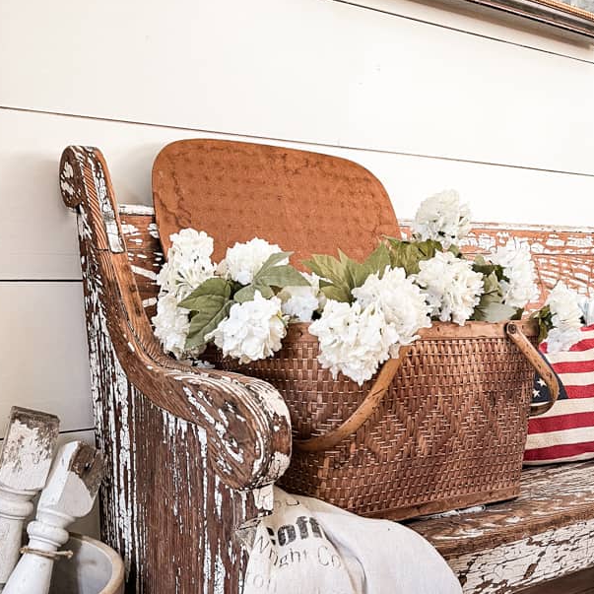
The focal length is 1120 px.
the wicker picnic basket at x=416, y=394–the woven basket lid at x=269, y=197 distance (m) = 0.50
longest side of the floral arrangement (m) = 0.50
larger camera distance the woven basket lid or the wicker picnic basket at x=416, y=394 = woven basket lid
